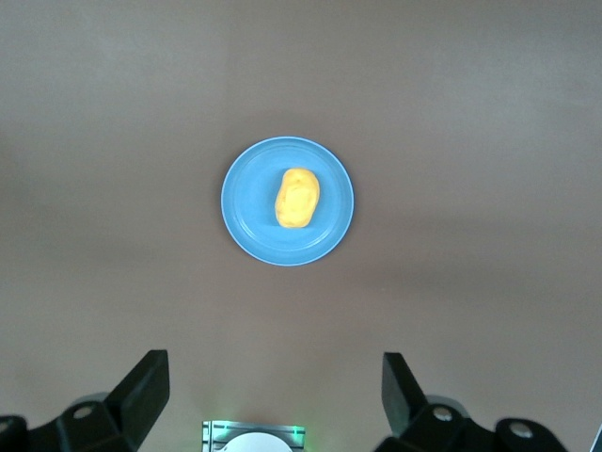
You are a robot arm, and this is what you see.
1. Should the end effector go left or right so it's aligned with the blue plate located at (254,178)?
left
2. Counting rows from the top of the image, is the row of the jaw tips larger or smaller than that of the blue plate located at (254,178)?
larger
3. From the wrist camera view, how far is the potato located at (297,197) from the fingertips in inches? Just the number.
14.1
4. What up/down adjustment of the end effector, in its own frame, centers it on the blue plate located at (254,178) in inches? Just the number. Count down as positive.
-3.5
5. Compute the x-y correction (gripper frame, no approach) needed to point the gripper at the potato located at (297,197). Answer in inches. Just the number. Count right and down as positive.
[0.2, -2.4]
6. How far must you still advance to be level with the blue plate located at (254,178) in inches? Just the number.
15.7
